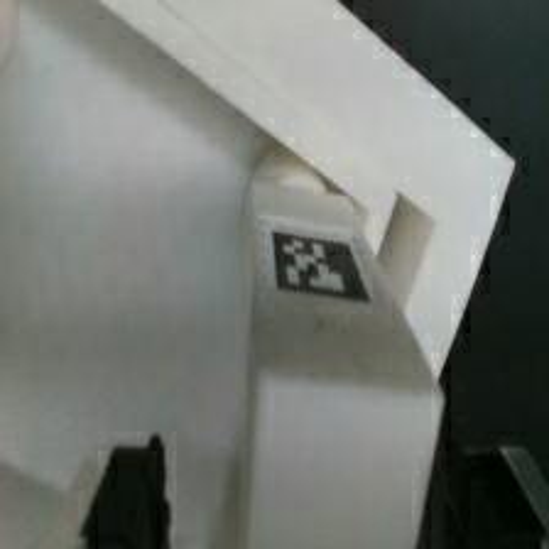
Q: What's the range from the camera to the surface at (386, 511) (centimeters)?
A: 6.8 cm
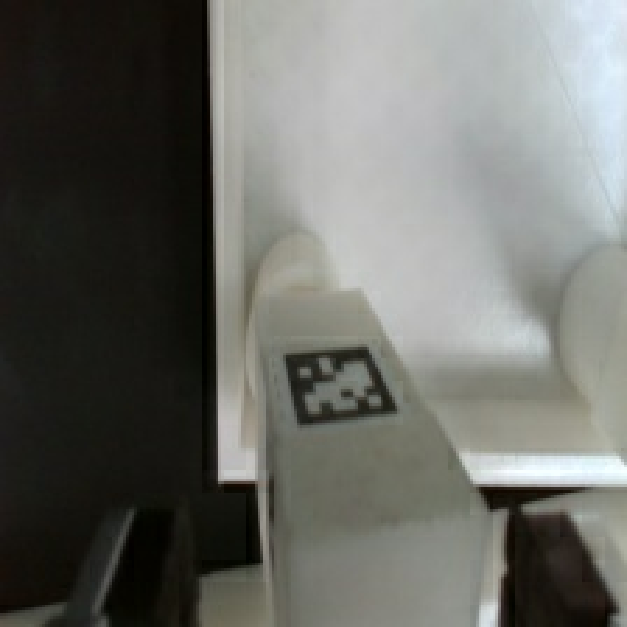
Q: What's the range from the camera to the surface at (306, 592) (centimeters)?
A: 6.6 cm
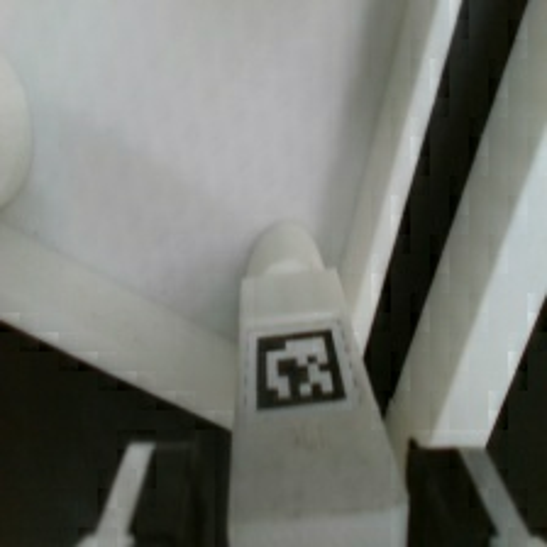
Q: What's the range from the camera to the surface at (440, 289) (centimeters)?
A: 15.3 cm
